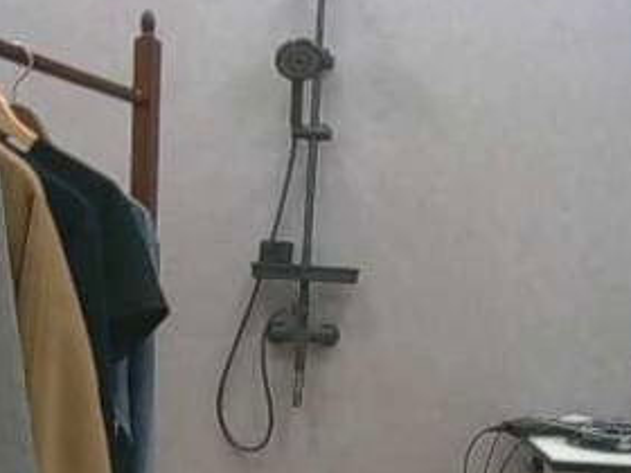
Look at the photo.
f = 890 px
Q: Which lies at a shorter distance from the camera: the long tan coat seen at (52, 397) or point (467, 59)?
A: long tan coat seen at (52, 397)
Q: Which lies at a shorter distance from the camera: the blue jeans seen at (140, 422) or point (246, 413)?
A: blue jeans seen at (140, 422)
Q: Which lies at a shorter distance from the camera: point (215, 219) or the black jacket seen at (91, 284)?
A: black jacket seen at (91, 284)
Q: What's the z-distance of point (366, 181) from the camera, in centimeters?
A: 243.0
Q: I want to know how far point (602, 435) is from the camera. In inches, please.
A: 80.6
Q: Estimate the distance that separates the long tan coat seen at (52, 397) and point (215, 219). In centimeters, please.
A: 148.6
